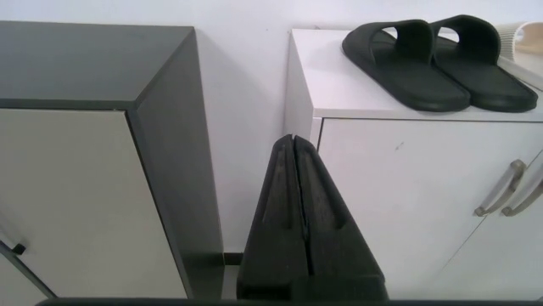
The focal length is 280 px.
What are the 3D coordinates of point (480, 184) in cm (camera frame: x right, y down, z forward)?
(24.1, 3.2, 31.6)

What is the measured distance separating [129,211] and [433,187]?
35.4 cm

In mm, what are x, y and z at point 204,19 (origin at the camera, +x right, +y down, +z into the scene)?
(-109, -229, 461)

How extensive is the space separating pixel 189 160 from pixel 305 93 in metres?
0.24

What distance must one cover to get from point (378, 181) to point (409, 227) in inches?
3.90

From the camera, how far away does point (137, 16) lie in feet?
1.50

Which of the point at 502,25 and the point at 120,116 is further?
the point at 502,25

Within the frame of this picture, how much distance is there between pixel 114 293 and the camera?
43.9 cm

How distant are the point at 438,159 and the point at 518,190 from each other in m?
0.12

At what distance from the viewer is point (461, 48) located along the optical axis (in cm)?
35.7

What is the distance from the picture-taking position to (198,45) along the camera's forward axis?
1.599 ft

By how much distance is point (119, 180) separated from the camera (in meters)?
0.30

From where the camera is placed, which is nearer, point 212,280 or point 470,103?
point 470,103

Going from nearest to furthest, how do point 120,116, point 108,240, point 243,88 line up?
point 120,116
point 108,240
point 243,88

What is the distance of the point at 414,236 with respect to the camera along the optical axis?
369mm

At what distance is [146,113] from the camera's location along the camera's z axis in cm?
28.7

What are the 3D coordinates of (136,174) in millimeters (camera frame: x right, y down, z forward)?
(-144, 19, 297)

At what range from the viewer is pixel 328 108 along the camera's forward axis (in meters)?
0.26

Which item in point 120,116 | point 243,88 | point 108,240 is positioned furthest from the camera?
point 243,88

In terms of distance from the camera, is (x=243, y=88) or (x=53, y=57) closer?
(x=53, y=57)

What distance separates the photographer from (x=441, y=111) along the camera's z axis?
0.25m

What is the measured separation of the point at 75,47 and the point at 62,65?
69mm

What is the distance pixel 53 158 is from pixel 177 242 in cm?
17.9
